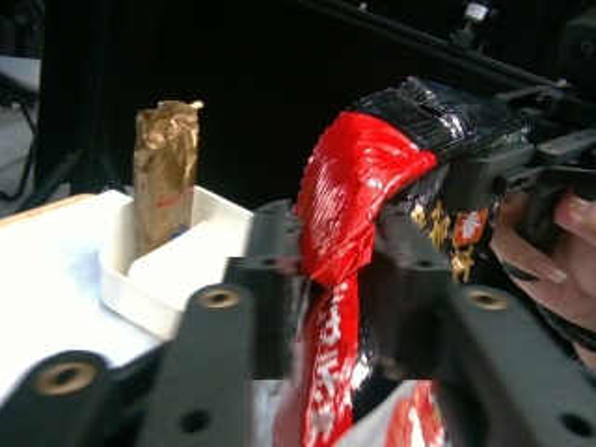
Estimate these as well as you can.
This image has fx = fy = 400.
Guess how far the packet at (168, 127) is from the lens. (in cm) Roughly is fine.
36
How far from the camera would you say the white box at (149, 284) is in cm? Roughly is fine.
35
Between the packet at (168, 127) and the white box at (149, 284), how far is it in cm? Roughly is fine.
14
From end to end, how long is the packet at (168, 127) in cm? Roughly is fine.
13
